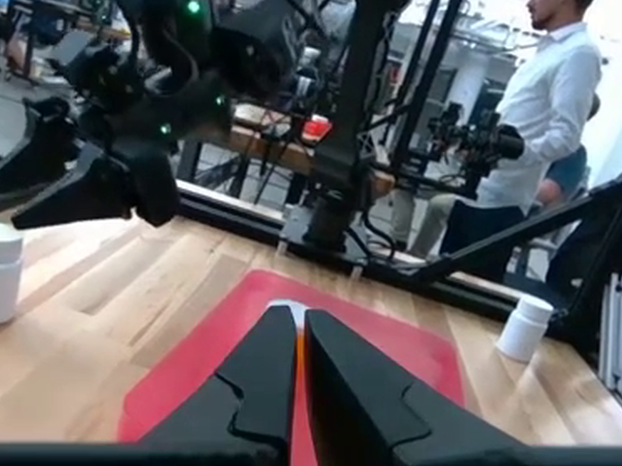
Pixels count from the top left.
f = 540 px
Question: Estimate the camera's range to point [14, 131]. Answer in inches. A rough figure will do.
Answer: Approx. 148 in.

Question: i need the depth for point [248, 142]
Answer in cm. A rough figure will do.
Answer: Approx. 171 cm.

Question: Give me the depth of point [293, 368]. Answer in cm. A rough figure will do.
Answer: Approx. 8 cm.

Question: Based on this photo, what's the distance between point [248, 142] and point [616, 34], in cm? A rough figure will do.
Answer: Approx. 338 cm.

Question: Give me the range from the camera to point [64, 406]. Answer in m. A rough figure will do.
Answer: Approx. 0.34 m.

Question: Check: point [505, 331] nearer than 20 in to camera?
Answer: No.

